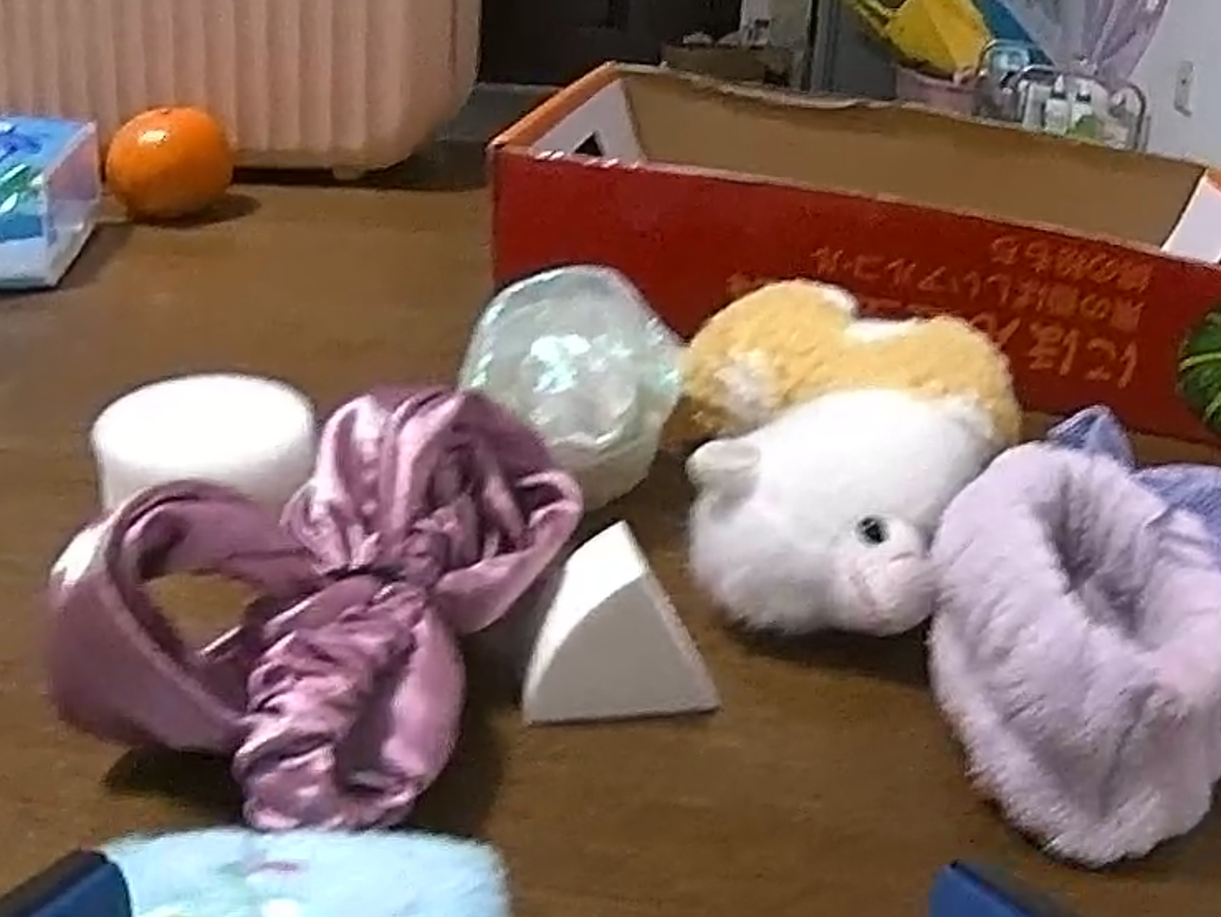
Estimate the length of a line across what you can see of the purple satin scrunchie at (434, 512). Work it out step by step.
Real span ~ 7.0 cm
Opposite edges: (151, 489), (462, 664)
Span in the image = sqrt((462 - 151)**2 + (664 - 489)**2) = 357 px
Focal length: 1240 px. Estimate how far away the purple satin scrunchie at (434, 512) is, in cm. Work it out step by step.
Depth = focal length * real span / span in the image = 1240 * 7.0 / 357 = 24.3 cm
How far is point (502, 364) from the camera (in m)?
0.322
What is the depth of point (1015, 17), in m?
2.160
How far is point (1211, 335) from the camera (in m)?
0.394
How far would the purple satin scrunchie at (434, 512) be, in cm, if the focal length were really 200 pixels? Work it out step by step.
Depth = focal length * real span / span in the image = 200 * 7.0 / 357 = 3.9 cm
